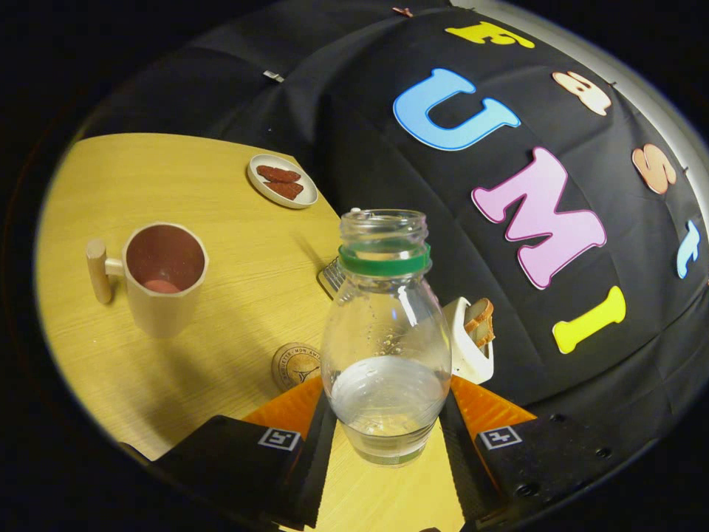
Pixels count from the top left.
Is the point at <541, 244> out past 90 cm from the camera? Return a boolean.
False
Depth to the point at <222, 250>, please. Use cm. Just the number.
34.3
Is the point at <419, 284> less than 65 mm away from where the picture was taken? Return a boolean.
False
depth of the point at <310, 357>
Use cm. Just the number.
31.4
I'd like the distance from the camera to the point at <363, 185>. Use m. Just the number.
0.650
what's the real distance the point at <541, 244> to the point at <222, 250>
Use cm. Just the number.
70.5
